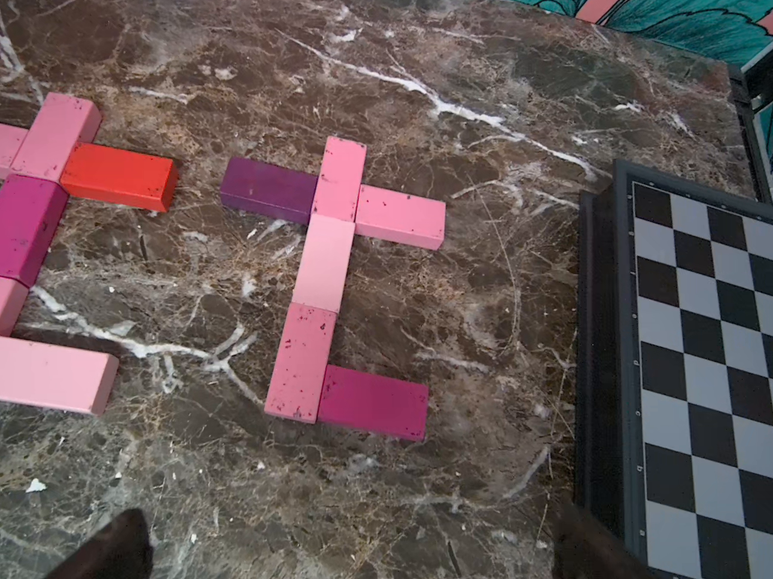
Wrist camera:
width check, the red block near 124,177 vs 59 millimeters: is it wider No.
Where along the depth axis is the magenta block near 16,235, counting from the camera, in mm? 229 millimeters from the camera.
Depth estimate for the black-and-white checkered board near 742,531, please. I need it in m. That's 0.21 meters.
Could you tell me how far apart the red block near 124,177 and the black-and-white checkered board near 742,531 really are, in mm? The distance is about 393 millimeters.
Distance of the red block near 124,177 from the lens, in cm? I'd estimate 25 centimeters.
